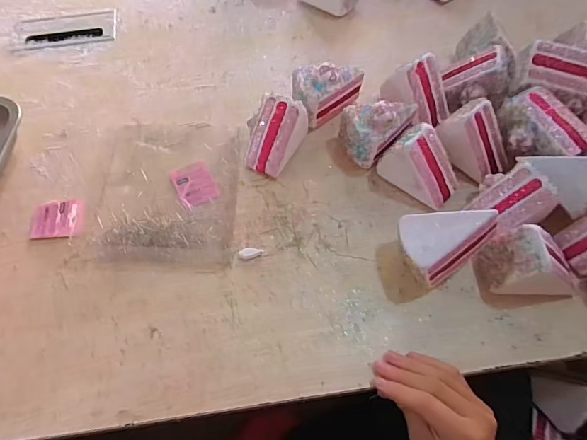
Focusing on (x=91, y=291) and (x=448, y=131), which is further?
(x=448, y=131)

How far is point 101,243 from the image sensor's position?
0.423 m

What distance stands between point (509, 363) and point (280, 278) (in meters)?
0.234

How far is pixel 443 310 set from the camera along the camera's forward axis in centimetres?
41.5

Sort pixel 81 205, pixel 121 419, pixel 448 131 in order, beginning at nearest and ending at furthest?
pixel 121 419, pixel 81 205, pixel 448 131

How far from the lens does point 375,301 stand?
0.418m

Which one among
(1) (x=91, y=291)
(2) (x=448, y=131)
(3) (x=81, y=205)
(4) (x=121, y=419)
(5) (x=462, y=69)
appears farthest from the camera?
(5) (x=462, y=69)

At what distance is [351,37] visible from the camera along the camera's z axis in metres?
0.644

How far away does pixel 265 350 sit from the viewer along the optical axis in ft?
1.260

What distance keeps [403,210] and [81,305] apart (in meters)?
0.369

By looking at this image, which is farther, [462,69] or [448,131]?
[462,69]

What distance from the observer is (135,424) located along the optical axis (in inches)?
13.42

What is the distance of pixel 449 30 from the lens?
0.647m

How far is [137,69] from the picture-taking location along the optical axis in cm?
57.8

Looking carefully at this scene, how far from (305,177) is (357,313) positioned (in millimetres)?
175

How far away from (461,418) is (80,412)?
13.11 inches

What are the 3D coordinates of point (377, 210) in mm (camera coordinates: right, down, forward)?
(96, -10, 480)

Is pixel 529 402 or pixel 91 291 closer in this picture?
pixel 91 291

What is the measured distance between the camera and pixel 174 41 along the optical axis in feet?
2.016

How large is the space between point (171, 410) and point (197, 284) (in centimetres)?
12.5

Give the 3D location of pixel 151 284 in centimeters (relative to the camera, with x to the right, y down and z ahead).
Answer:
(-15.1, 6.8, 40.7)

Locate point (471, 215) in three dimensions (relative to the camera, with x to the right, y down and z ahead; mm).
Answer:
(164, -3, 389)

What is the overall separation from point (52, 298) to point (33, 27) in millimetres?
475
